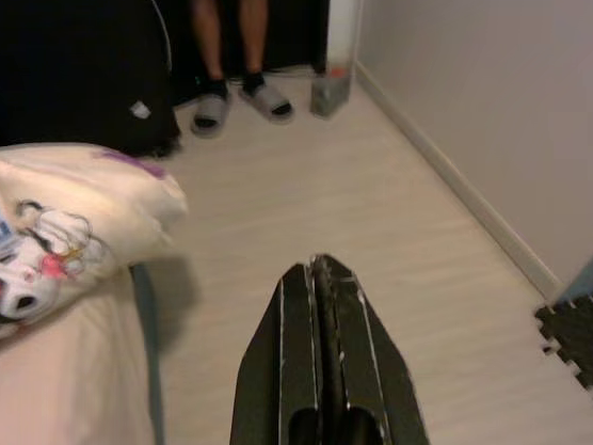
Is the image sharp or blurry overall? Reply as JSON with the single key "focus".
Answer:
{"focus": "blurry"}
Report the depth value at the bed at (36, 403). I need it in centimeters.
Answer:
43.8 cm.
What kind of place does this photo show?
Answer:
An indoor room with a pale floor
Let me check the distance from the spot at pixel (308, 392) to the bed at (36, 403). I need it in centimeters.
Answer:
48.2 cm.
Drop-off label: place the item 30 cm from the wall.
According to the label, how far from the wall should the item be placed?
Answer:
30 cm
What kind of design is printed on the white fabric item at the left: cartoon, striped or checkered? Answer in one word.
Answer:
Cartoon
